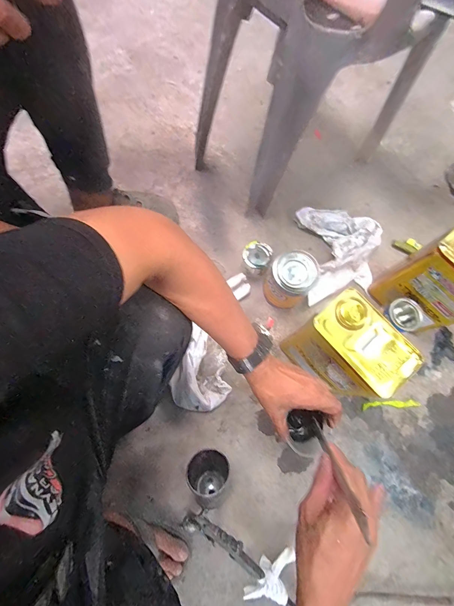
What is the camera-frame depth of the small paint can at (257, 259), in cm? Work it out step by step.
Opposite edges: (256, 240), (256, 279)
True size parallel to the image plane ~ 10.0 cm
Apparent size = 279 - 240 = 39 px
Focal length ~ 280 px
Depth = focal length * true size / apparent size = 280 * 10.0 / 39 = 71.8 cm
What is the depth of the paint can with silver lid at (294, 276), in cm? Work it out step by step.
Opposite edges: (291, 251), (291, 308)
True size parallel to the image plane ~ 13.8 cm
Apparent size = 308 - 251 = 57 px
Depth = focal length * true size / apparent size = 280 * 13.8 / 57 = 67.8 cm
